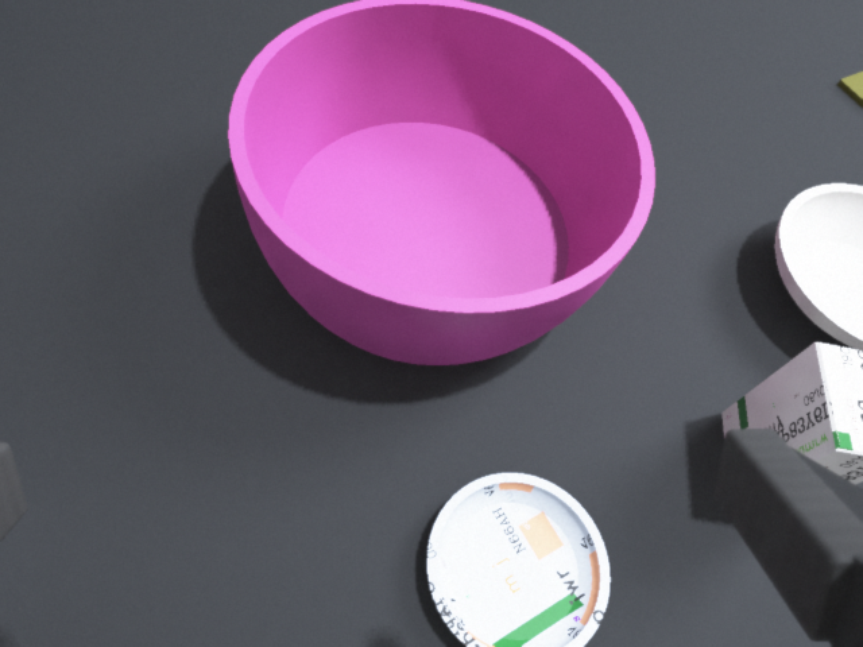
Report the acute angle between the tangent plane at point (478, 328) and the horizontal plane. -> 88 deg
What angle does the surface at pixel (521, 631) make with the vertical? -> 90 deg
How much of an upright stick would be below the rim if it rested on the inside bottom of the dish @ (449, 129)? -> 49 mm
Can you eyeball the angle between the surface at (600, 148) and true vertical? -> 6 deg
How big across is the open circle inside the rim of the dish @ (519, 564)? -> 49 mm
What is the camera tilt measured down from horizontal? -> 59 deg
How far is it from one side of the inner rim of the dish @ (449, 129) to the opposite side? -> 127 mm
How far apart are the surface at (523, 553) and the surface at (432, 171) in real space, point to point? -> 149 mm
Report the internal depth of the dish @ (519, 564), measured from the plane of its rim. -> 6 mm
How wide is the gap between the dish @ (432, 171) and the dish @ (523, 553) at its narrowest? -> 37 mm
